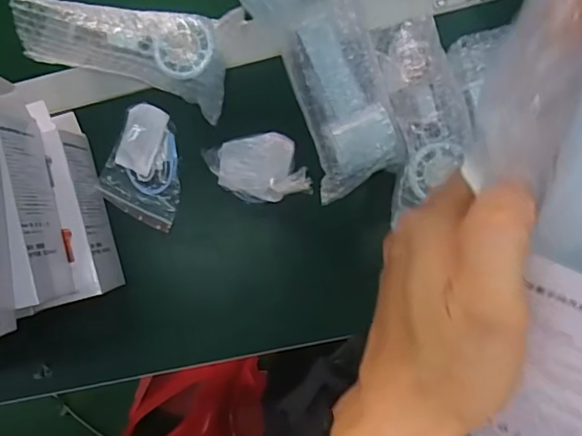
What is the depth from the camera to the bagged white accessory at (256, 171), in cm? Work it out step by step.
Edges: (208, 168), (306, 168)
Actual size across the line of sight ~ 9.8 cm
Apparent size = 306 - 208 = 98 px
Focal length ~ 530 px
Depth = focal length * actual size / apparent size = 530 * 9.8 / 98 = 53.0 cm
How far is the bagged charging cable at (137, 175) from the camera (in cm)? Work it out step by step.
Edges: (167, 113), (125, 213)
Actual size across the line of sight ~ 11.3 cm
Apparent size = sqrt((167 - 125)**2 + (213 - 113)**2) = 108 px
Depth = focal length * actual size / apparent size = 530 * 11.3 / 108 = 55.5 cm
